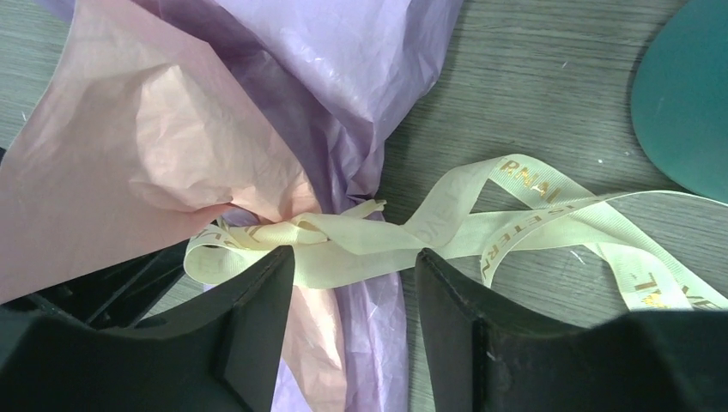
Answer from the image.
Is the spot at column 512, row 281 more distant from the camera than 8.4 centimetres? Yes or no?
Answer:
yes
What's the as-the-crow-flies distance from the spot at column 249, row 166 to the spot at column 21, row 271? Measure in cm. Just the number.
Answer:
7.7
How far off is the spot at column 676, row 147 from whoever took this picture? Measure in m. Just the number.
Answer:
0.143
